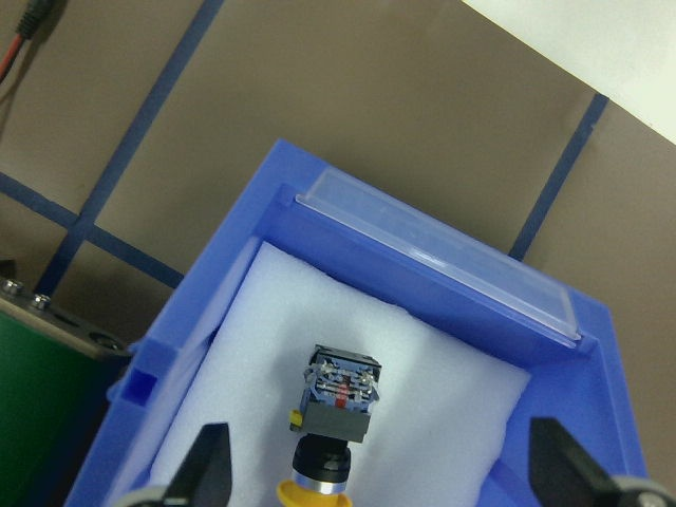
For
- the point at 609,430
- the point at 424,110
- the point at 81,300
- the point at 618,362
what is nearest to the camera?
the point at 609,430

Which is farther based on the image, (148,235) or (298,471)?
(148,235)

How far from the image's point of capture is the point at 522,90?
0.313 m

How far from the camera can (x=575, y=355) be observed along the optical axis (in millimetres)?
262

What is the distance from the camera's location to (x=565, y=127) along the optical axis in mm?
317

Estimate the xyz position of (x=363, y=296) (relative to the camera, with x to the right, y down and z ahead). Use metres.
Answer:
(0.011, 0.027, 0.285)

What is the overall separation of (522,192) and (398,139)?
8.7cm

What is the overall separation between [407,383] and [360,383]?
0.157 feet

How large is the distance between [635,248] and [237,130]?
26.9 cm

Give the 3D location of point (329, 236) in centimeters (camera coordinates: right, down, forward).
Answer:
(-0.8, -0.7, 24.9)

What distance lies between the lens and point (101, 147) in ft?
0.922

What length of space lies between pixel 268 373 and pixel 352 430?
2.42 inches

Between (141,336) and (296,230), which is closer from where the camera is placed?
(296,230)

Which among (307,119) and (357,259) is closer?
(357,259)

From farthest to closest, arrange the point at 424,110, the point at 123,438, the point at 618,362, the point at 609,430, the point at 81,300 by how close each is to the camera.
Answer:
the point at 424,110, the point at 81,300, the point at 618,362, the point at 609,430, the point at 123,438

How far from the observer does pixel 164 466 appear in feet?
0.836

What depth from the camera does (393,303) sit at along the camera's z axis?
28.7 centimetres

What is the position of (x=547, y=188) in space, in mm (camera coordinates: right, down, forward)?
(132, -40, 317)

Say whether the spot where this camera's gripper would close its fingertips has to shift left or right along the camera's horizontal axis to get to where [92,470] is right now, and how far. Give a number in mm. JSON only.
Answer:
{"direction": "left", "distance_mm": 99}

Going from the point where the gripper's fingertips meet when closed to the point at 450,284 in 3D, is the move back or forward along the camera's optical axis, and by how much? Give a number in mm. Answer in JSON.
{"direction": "forward", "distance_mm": 89}

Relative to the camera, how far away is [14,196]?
0.275 m

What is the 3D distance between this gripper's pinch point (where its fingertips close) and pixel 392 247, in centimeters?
10.4

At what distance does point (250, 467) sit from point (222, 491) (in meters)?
0.155

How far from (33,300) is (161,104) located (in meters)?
0.129

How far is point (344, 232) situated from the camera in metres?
0.241

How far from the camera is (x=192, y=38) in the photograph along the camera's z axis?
0.944 feet

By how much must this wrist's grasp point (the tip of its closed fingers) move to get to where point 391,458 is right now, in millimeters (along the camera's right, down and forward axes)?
(17, 63, 127)
